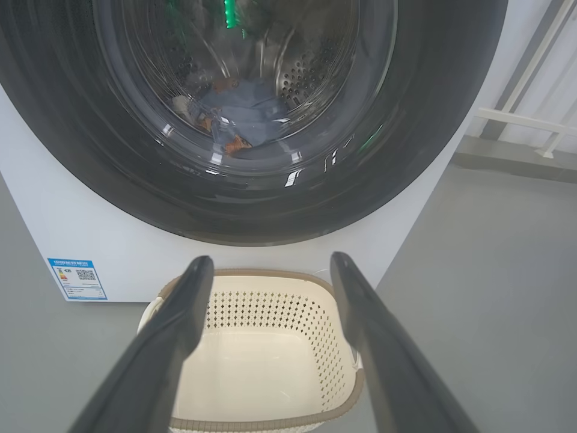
<question>Depth estimate for pixel (14, 304), please.</question>
<answer>The camera is 496 mm from pixel (14, 304).</answer>
<question>Depth estimate for pixel (246, 176), please.</question>
<answer>The camera is 389 mm from pixel (246, 176).</answer>
<question>Depth estimate for pixel (70, 208), please.</question>
<answer>The camera is 380 mm from pixel (70, 208).</answer>
<question>Depth estimate for pixel (399, 221), please.</question>
<answer>The camera is 478 mm from pixel (399, 221).</answer>
<question>Depth estimate for pixel (55, 346), please.</question>
<answer>The camera is 461 mm from pixel (55, 346).</answer>
